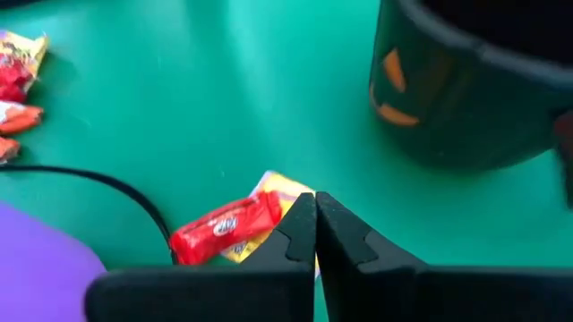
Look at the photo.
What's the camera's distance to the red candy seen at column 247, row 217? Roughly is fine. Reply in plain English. The red candy seen at column 247, row 217 appears at a camera distance of 212 millimeters.
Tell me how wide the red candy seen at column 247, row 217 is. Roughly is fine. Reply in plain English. The red candy seen at column 247, row 217 has a width of 28 millimeters.
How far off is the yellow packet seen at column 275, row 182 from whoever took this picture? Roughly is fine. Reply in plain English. From the lens, the yellow packet seen at column 275, row 182 is about 253 millimeters away.
